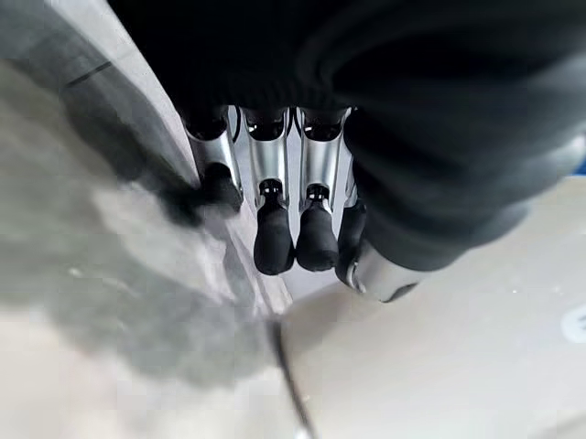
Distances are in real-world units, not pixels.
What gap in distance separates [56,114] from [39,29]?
0.025 meters

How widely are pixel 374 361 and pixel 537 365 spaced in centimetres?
5.7

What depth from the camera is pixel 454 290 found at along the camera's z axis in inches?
4.74

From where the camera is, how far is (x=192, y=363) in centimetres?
7.7

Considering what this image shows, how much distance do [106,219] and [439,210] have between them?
0.246 ft

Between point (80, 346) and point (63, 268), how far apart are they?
0.014 meters

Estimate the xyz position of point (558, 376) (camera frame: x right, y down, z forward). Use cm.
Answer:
(9.1, 4.8, 9.9)

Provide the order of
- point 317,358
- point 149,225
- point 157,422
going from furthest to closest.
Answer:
point 317,358 → point 149,225 → point 157,422

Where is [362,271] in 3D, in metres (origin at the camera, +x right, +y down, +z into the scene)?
(0.024, 0.012, 0.105)

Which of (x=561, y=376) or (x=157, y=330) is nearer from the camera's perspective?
(x=157, y=330)

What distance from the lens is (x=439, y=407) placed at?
10.7 centimetres

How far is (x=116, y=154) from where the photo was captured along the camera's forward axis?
0.080 metres

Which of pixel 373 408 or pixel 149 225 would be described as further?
pixel 373 408

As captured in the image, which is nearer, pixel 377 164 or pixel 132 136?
pixel 377 164

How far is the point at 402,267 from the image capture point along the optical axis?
8.7 cm

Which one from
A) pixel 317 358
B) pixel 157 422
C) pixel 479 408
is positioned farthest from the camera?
pixel 317 358

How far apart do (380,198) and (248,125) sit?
0.247ft

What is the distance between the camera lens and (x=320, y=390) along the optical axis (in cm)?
12.8

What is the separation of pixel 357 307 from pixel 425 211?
0.271ft

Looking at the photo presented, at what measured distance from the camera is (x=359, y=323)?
131mm

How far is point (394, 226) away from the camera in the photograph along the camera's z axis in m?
0.073

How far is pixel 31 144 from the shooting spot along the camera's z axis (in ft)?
0.173

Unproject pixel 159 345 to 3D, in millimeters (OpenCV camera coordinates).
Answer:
(-32, 25, 67)
